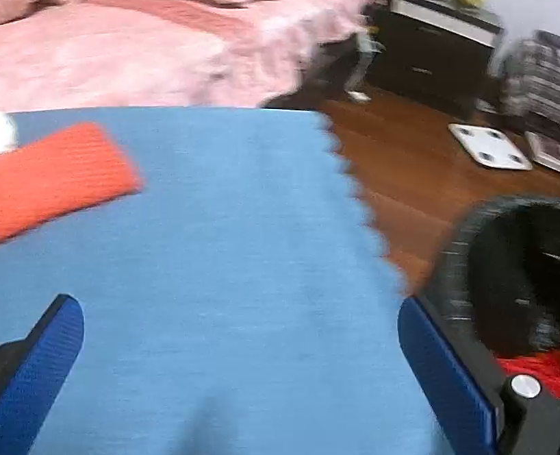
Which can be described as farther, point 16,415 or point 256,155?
point 256,155

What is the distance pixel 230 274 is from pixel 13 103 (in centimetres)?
44.5

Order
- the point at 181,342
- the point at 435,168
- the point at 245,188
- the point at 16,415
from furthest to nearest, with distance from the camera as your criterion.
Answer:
the point at 435,168 > the point at 245,188 > the point at 181,342 > the point at 16,415

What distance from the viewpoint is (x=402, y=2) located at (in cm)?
154.6

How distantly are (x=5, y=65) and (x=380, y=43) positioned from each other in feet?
5.043

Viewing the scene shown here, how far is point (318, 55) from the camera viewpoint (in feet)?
4.260

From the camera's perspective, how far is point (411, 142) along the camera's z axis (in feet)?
4.994

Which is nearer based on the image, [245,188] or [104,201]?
[104,201]

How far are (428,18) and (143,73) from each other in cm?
138.9

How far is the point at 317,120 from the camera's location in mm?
471

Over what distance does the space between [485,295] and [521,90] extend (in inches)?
65.94

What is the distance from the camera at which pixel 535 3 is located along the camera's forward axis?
1.546 metres

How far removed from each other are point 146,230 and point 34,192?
0.304 feet

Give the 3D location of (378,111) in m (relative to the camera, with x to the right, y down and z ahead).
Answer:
(0.412, -0.467, 1.651)

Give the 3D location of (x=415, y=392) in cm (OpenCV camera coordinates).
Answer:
(8.6, 10.3, 24.0)

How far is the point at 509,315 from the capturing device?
0.386m

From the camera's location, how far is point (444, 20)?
1512 mm

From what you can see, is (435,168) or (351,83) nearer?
(435,168)

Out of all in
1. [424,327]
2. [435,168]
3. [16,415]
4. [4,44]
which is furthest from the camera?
[435,168]

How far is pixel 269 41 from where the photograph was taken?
96.0 centimetres

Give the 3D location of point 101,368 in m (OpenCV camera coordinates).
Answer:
(-0.100, 0.083, 0.217)

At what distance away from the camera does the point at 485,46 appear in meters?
1.490

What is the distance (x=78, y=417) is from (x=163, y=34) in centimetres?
75.8
